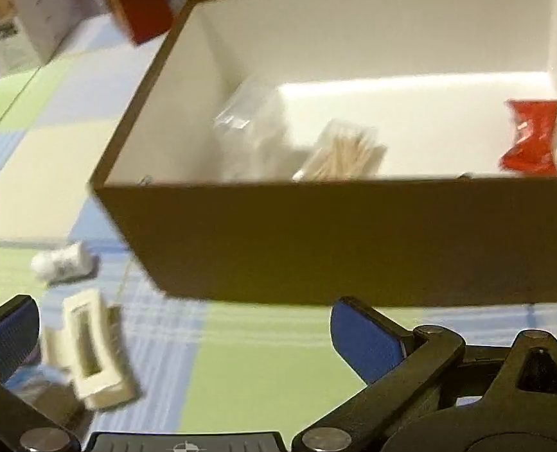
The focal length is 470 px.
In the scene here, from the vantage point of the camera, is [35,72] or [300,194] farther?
[35,72]

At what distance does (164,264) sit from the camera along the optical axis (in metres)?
0.306

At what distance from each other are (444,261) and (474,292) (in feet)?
0.144

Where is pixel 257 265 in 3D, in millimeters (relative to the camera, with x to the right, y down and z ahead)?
(-12, 24, 289)

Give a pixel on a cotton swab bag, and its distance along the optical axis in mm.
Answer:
(344, 153), 367 mm

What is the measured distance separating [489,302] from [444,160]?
130 mm

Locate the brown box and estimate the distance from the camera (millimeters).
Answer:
[379,236], 250 millimeters

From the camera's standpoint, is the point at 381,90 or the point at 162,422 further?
the point at 381,90

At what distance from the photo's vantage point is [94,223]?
1.329ft

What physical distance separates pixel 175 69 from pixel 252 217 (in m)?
0.174

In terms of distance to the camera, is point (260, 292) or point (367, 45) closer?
point (260, 292)

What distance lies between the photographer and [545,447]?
56 millimetres

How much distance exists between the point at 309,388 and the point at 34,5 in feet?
2.083

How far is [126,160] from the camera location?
0.291 m

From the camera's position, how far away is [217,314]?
1.082 ft

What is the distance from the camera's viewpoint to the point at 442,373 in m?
0.083

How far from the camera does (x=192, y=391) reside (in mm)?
295

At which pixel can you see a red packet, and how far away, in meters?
[530,142], 0.340 meters

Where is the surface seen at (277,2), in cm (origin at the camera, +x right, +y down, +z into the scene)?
(0.5, -19.6, 39.6)

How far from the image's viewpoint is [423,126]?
0.400 m
